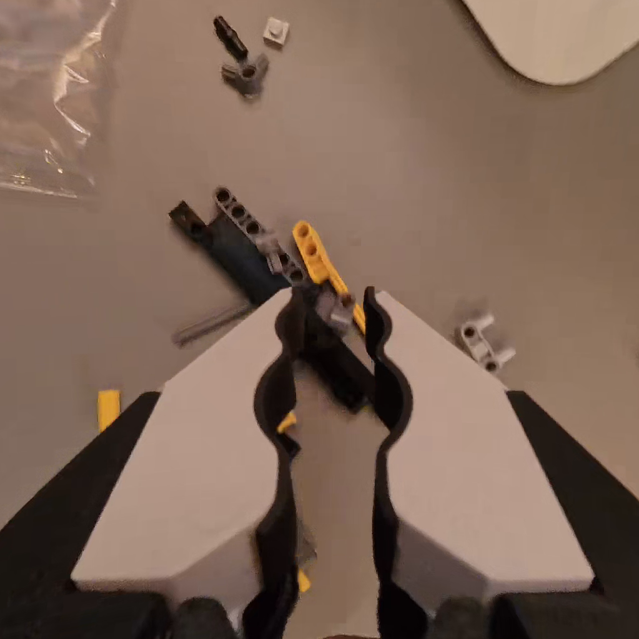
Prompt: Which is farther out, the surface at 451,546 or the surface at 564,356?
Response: surface at 564,356

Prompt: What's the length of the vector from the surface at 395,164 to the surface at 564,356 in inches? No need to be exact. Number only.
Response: 4

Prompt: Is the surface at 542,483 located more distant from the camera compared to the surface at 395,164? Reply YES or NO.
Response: NO

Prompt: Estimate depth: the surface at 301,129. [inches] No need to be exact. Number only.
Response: 8

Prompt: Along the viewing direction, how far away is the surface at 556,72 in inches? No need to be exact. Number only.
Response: 8

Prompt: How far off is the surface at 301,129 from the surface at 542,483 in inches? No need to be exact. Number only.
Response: 7

